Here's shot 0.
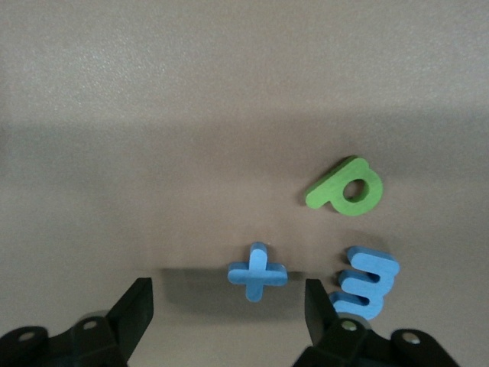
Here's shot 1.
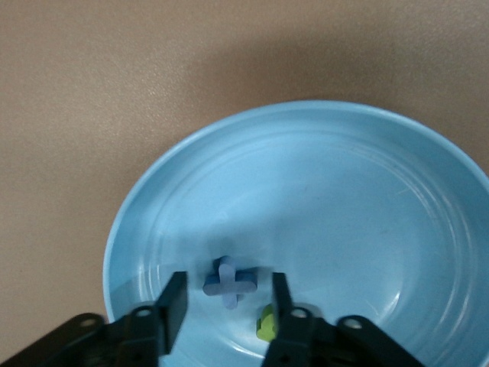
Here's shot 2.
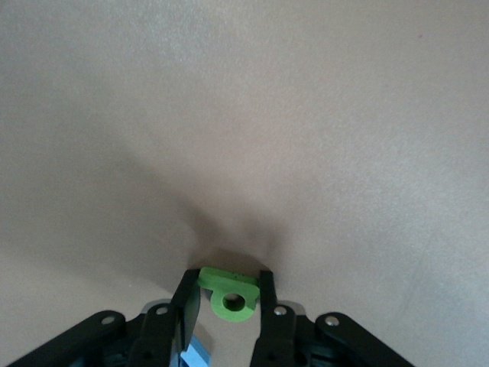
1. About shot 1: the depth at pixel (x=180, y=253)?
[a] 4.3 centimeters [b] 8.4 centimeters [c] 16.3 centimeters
[c]
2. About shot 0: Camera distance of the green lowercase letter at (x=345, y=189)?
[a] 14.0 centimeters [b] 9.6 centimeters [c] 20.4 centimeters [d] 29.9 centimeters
[a]
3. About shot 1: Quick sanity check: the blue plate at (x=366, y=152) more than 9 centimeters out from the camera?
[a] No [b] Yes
[b]
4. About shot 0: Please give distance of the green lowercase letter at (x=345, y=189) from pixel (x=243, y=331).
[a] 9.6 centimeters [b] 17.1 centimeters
[a]
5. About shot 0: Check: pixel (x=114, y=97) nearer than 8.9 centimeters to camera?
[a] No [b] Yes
[a]
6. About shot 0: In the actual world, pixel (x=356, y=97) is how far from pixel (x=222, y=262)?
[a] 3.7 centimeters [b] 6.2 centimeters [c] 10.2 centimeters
[c]
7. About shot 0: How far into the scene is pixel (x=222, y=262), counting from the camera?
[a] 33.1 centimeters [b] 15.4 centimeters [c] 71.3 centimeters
[b]
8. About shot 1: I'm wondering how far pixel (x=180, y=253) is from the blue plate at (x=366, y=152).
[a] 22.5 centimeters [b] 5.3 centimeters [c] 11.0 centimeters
[c]
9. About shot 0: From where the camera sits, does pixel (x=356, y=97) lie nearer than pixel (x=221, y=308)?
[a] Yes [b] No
[a]
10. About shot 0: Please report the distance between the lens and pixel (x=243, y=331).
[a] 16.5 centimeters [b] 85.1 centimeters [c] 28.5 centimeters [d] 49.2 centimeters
[a]
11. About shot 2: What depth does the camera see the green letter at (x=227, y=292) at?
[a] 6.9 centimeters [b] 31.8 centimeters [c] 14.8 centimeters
[c]
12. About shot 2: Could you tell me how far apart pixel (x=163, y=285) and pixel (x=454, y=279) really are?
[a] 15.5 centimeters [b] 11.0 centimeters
[a]
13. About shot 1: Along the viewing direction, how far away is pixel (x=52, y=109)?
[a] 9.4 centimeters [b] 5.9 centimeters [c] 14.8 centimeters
[c]
